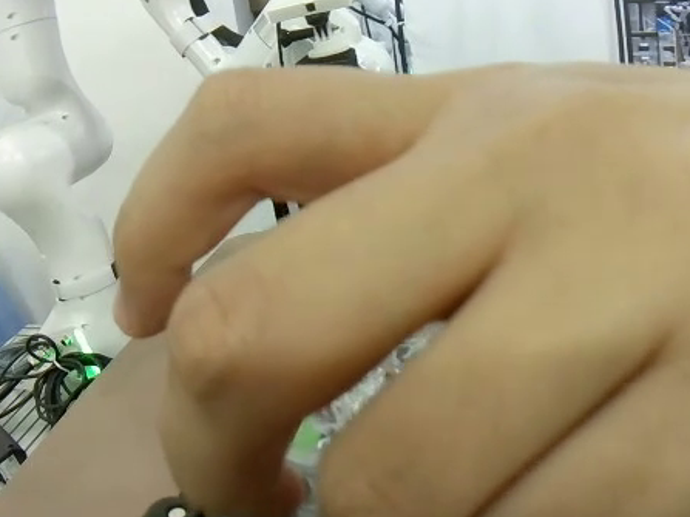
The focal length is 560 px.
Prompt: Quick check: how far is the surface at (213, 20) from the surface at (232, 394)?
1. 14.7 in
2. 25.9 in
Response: 2. 25.9 in

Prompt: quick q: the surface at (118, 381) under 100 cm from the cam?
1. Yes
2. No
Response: 1. Yes

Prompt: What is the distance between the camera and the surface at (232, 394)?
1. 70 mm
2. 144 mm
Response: 1. 70 mm

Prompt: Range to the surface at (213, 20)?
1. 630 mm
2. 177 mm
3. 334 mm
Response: 1. 630 mm

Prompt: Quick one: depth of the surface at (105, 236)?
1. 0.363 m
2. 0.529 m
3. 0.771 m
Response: 3. 0.771 m

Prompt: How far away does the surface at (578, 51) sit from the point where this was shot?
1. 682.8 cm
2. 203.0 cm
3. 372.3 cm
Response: 2. 203.0 cm

